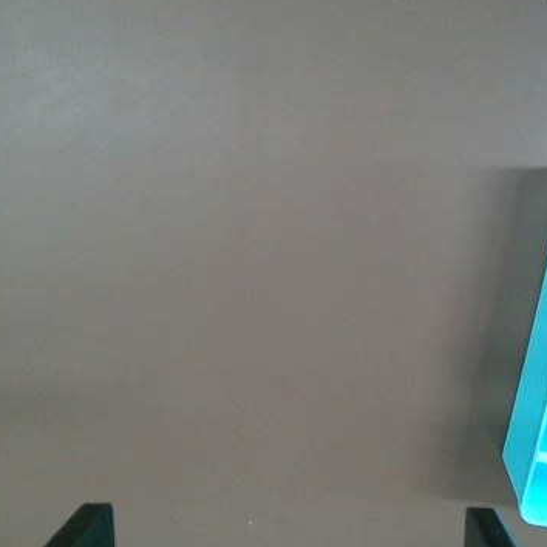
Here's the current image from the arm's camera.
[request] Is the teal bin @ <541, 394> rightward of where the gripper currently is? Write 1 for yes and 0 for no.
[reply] 1
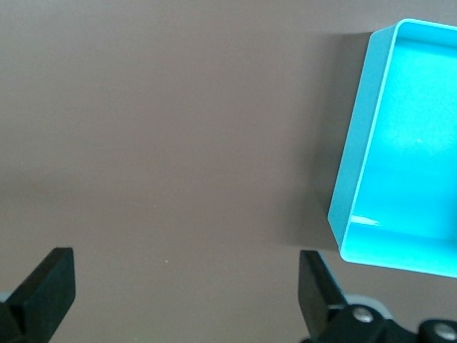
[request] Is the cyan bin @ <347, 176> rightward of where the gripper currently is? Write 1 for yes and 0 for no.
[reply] 1
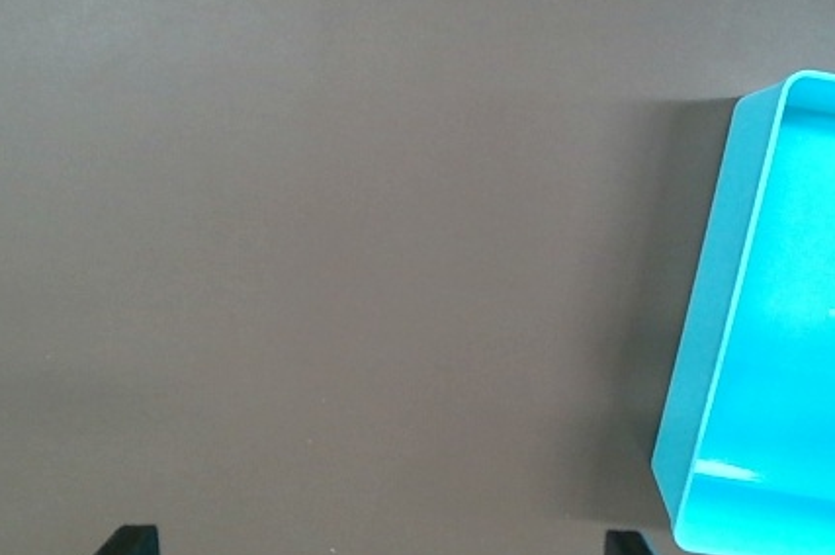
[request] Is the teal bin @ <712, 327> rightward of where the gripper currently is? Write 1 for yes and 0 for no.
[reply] 1
